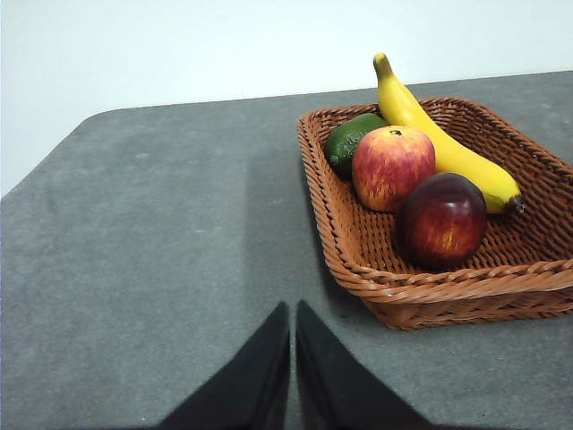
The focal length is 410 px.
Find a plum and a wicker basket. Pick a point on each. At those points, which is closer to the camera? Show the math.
Plum: at (440, 221), depth ≈ 26.4 cm
Wicker basket: at (358, 270), depth ≈ 21.7 cm
Compare the depths: 21.7 < 26.4
Answer: wicker basket
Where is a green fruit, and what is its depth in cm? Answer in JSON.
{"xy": [351, 140], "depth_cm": 38.4}
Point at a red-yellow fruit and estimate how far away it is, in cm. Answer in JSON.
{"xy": [393, 167], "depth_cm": 32.1}
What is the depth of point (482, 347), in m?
0.25
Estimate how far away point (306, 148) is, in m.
0.36
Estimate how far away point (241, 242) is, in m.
0.35
